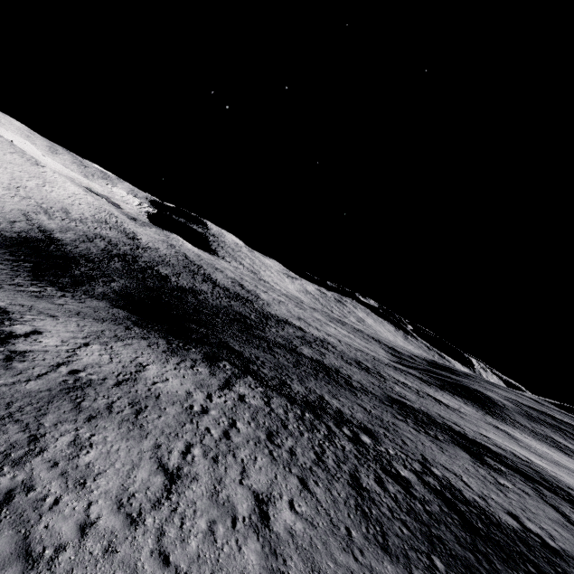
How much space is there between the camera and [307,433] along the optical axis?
17.4m

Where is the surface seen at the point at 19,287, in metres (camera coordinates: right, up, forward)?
(-29.19, -0.06, 31.58)

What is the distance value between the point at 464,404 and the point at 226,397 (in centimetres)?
5573

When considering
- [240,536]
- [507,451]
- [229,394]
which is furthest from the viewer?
[507,451]

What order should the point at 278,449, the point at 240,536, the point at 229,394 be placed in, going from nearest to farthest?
the point at 240,536
the point at 278,449
the point at 229,394

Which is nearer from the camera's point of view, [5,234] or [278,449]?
[278,449]

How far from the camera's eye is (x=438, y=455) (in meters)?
21.3

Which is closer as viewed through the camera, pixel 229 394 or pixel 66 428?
pixel 66 428

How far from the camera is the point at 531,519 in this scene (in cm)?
1605

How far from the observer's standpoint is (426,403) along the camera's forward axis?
1590 inches

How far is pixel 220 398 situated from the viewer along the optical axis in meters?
17.7

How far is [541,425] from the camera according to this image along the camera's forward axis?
65.5 meters

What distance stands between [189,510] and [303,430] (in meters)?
10.1

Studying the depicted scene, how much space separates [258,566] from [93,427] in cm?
718

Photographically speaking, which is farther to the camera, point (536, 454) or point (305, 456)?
point (536, 454)

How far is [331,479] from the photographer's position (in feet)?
43.4

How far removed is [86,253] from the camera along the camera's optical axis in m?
63.1

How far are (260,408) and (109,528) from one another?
12.1m

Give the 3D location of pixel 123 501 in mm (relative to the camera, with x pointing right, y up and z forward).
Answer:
(-4437, -5821, 7825)

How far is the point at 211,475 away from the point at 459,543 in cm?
1058

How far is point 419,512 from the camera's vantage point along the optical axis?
1308 centimetres

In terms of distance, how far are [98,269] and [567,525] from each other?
222ft

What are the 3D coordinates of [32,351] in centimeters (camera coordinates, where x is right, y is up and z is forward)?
(-1305, -332, 1486)
